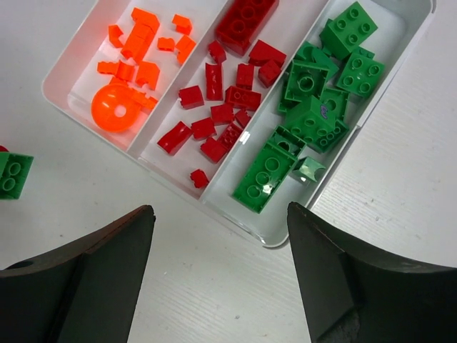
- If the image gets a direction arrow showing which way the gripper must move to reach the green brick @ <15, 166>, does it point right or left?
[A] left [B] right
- [A]
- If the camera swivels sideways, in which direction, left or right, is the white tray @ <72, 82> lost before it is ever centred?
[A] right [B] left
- [A]
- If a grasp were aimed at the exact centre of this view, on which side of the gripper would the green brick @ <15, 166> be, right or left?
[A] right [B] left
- [B]
